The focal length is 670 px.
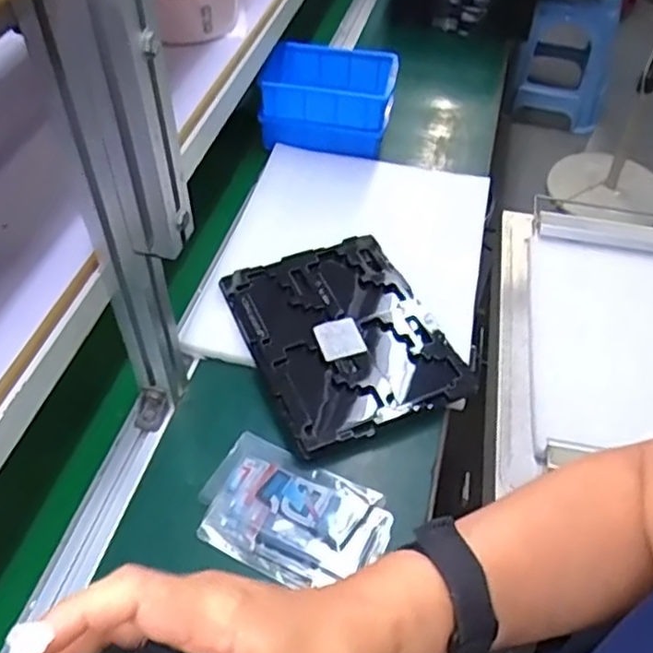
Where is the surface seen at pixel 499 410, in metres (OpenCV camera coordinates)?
(0.210, 0.102, 0.824)

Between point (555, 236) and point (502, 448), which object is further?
point (555, 236)

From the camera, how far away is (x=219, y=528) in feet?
2.184

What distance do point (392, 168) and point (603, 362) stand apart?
457mm

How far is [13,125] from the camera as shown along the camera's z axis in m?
0.571

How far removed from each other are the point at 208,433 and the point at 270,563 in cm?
16.7

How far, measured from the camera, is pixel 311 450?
0.717m

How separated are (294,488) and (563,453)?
0.288m

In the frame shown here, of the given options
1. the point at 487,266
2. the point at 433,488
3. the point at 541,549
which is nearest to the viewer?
the point at 541,549

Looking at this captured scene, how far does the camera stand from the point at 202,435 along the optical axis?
29.64 inches

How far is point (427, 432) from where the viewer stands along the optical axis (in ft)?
2.430

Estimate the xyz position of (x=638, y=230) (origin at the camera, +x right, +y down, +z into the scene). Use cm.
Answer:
(44.3, -13.7, 96.1)

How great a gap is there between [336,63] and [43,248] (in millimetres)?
619

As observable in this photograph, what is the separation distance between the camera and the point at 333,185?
110.0 cm

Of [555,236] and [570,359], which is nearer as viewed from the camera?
[555,236]

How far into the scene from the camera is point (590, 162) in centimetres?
227.7

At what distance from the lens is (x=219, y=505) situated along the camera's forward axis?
2.232ft

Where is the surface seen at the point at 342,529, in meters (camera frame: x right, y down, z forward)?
(0.015, 0.194, 0.649)

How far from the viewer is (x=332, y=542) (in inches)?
25.80

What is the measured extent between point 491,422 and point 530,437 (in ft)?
0.187

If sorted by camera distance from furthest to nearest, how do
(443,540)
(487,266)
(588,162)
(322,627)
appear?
(588,162)
(487,266)
(443,540)
(322,627)

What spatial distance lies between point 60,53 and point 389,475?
493 mm

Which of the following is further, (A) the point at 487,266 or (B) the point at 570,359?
(B) the point at 570,359
